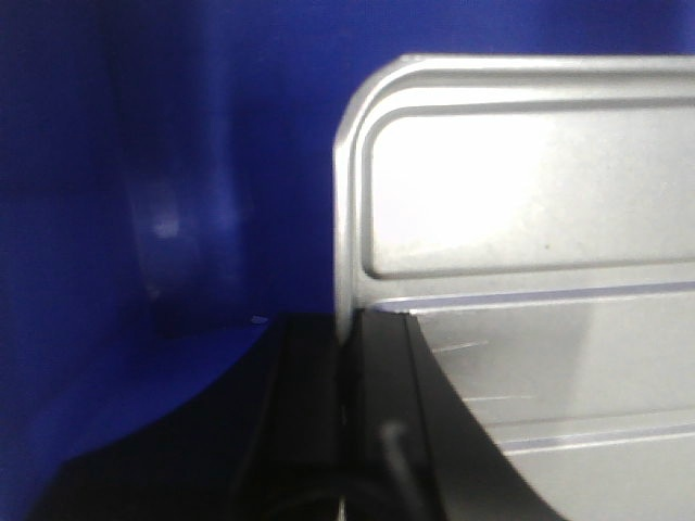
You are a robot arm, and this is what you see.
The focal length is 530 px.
whats closer to the camera point (480, 40) or point (583, 203) point (583, 203)
whats closer to the camera the tray at (522, 217) or point (268, 343) point (268, 343)
whats closer to the camera point (437, 204) or point (556, 488) point (437, 204)
Give the depth of point (560, 366) relative to the camera. I need it in metres. Digits only. 0.143
